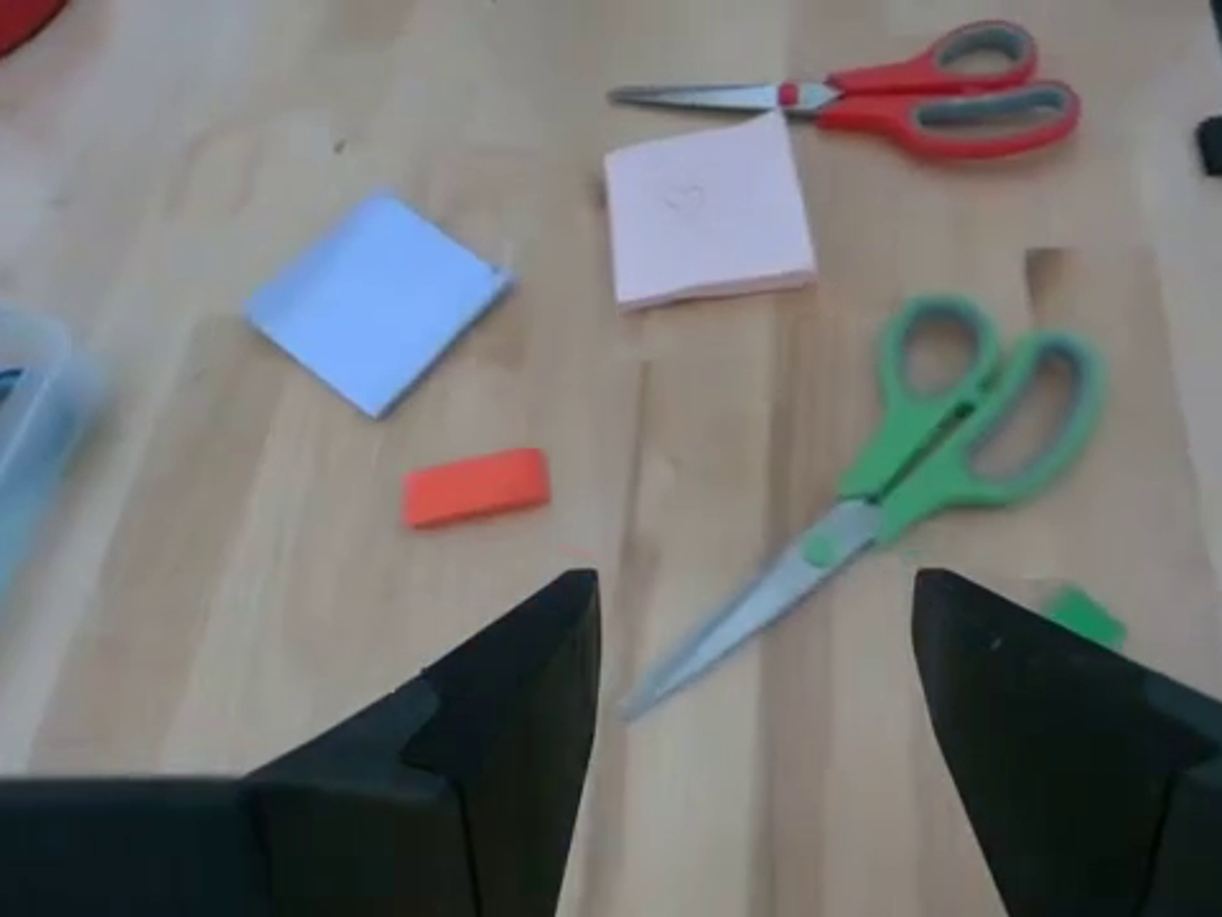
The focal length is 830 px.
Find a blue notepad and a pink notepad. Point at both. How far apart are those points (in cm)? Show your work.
Blue notepad: pixel (365, 309), depth ≈ 32.2 cm
Pink notepad: pixel (706, 202), depth ≈ 32.0 cm
Gap across the image ≈ 14.0 cm
Depth gap = 32.2 − 32.0 = 0.2 cm
Straight-line distance = √(gap across the image² + depth gap²) = √(14.0² + 0.2²) = 14.0 cm
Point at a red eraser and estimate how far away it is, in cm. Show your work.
Pixel: (484, 485)
Opposite edges: (402, 501), (545, 473)
Apparent size = √((545 − 402)² + (501 − 473)²) = 146 px
Actual size ≈ 5.0 cm
Depth = focal length × actual size ÷ apparent size = 830 × 5.0 ÷ 146 = 28.4 cm
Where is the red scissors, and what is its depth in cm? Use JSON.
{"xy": [961, 113], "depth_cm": 33.4}
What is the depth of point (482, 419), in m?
0.302
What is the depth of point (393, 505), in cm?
29.0
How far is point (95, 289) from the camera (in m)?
0.348
